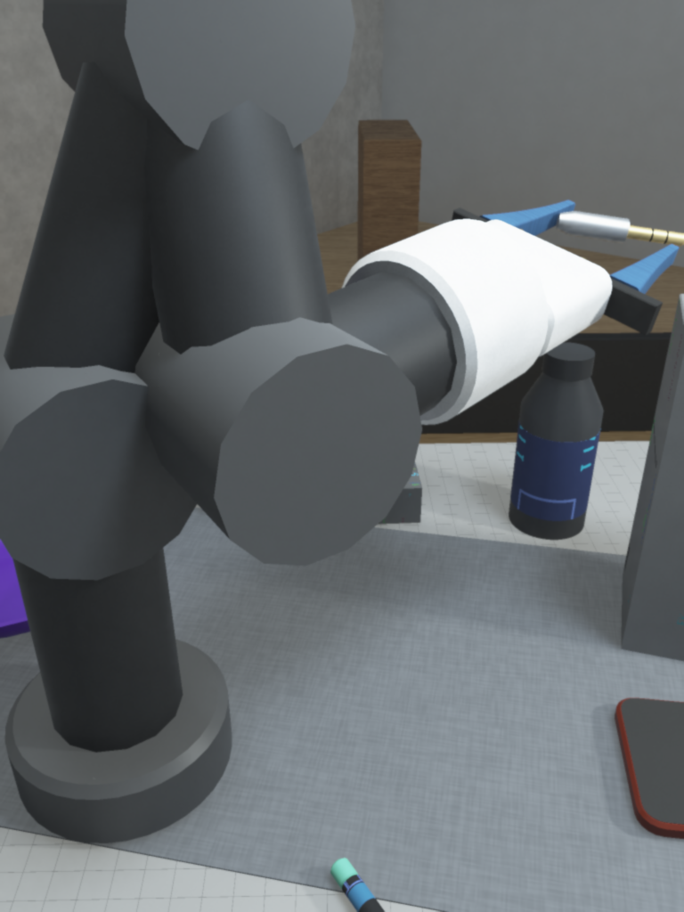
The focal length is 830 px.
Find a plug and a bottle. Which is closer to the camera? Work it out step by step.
Plug: at (612, 229), depth ≈ 41.7 cm
Bottle: at (557, 446), depth ≈ 50.6 cm
Compare the depths: 41.7 < 50.6
Closer: plug
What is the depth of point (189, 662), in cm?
39.1
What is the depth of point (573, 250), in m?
3.675
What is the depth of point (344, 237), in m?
3.889
